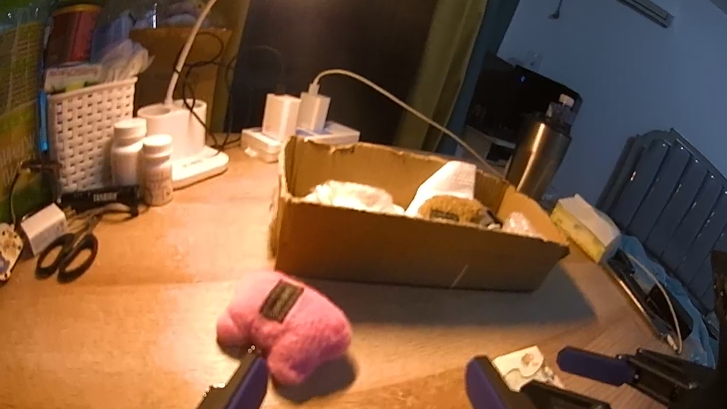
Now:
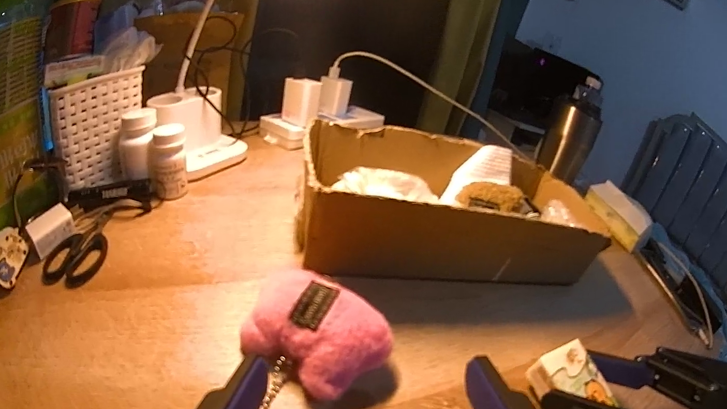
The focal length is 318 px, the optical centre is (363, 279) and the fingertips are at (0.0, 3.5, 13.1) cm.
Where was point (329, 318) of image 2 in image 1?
[294, 312]
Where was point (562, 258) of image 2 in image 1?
[521, 267]
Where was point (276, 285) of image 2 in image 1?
[249, 283]
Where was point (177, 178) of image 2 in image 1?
[163, 186]
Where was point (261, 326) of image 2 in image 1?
[235, 319]
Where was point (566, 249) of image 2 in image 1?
[525, 258]
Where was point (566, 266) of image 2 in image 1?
[525, 274]
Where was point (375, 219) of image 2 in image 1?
[340, 228]
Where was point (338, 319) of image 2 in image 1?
[302, 313]
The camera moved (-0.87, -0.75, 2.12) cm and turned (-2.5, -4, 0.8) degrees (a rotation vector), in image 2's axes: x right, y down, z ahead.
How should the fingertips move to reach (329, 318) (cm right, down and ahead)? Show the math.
In image 1: (294, 312)
Lens distortion: small
Without the rotation = (294, 312) rotated by (2.5, 4, -0.8) degrees = (318, 298)
Parallax in y = 298 - 318 = -20 px
Pixels from centre = 298 - 279 = 19 px
Depth = (focal length * move down - pixels from centre * move ahead) / parallax = (318 * (-0.75) - 19 * 2.12) / (-20) = (-238.5 - 40.28) / (-20) = -278.78 / (-20) = 13.9 cm
Right of the camera = (x - centre x) * depth / focal length = (329 - 363) * 13.9 / 318 = -1.5 cm
Down from the camera = (y - centre y) * depth / focal length = (318 - 279) * 13.9 / 318 = 1.7 cm
Offset = (right, down, depth) - fingertips = (-1.5, 1.7, 13.9) - (0.0, 3.5, 13.1) = (-1.5, -1.8, 0.8) cm
Between the fingers? maybe
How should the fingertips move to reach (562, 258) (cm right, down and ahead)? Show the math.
In image 1: (521, 267)
Lens distortion: too large to triangulate
Estimated depth: about 22.5 cm
Right of the camera: about 16.5 cm
Down from the camera: about -1.7 cm
Offset = (right, down, depth) - fingertips = (16.5, -1.7, 22.5) - (0.0, 3.5, 13.1) = (16.5, -5.2, 9.4) cm
Between the fingers? no
